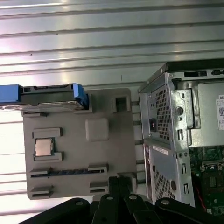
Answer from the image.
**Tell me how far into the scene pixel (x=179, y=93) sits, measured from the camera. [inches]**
~8.3 in

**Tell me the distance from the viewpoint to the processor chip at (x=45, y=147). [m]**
~0.350 m

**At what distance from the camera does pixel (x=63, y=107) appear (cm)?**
~27.1 cm

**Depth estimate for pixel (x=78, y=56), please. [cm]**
~38.3 cm

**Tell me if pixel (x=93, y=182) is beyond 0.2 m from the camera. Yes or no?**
yes

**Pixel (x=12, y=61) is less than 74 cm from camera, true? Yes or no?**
yes

